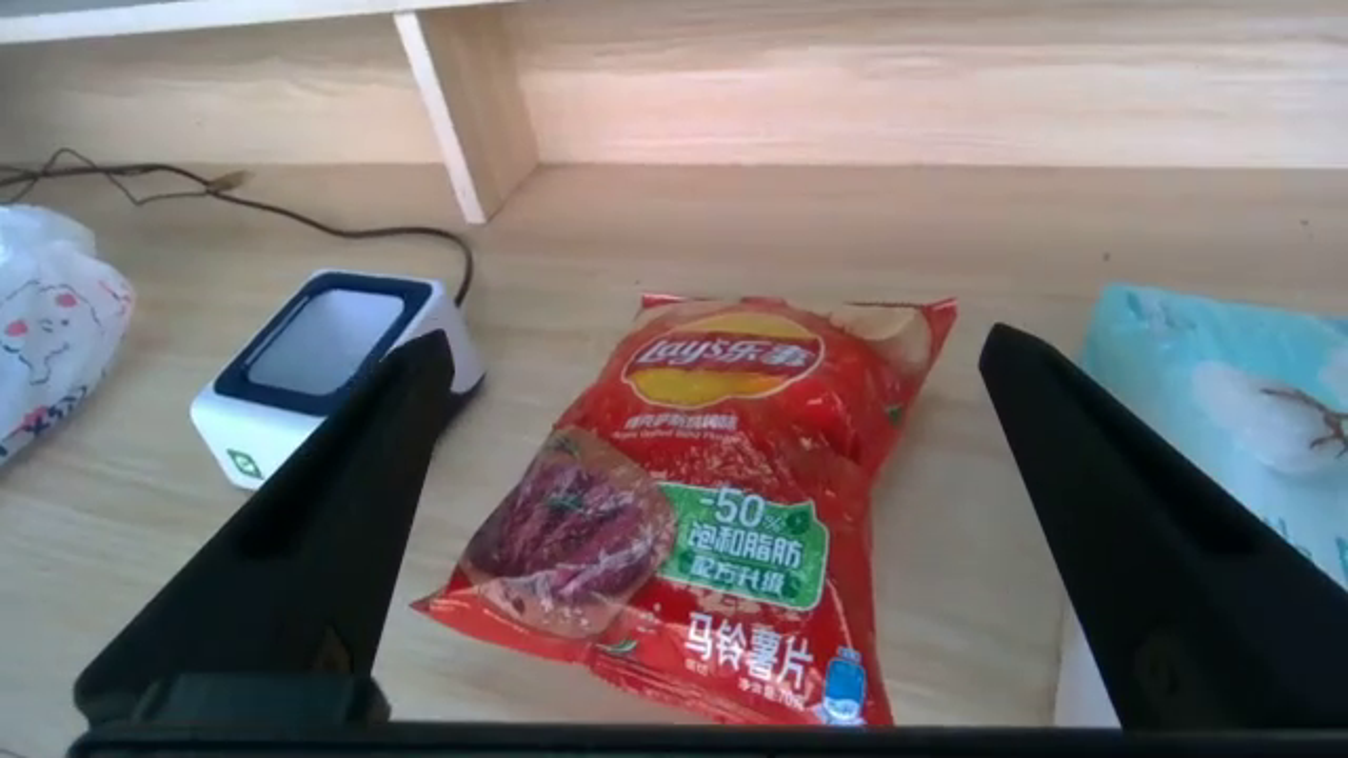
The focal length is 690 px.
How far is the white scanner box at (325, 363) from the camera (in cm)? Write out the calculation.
Actual size: about 13.1 cm
Edges: (192, 420), (456, 308)
Size in pixels = sqrt((456 - 192)^2 + (420 - 308)^2) = 287 px
Distance from the camera = focal length * actual size / size in pixels = 690 * 13.1 / 287 = 31.5 cm
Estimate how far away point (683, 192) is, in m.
0.493
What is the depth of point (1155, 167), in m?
0.414
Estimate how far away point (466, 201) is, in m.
0.505
